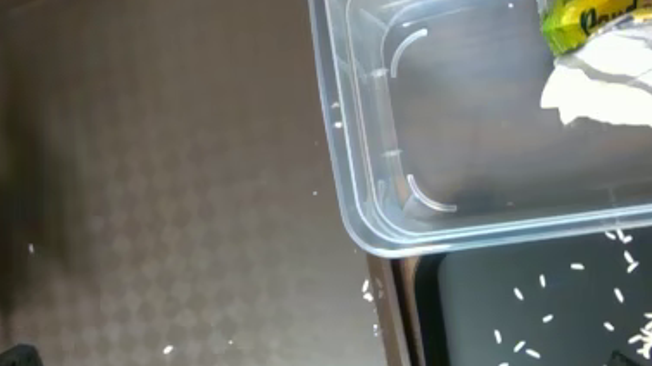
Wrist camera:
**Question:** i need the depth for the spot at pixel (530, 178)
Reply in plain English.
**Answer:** Approximately 29.3 centimetres.

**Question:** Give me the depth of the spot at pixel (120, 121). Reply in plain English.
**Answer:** 35.9 centimetres from the camera.

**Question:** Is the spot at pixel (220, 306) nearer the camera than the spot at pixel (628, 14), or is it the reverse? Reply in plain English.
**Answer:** The spot at pixel (628, 14), it seems.

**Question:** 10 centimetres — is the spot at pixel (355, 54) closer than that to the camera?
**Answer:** no

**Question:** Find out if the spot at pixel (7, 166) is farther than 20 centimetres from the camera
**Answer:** yes

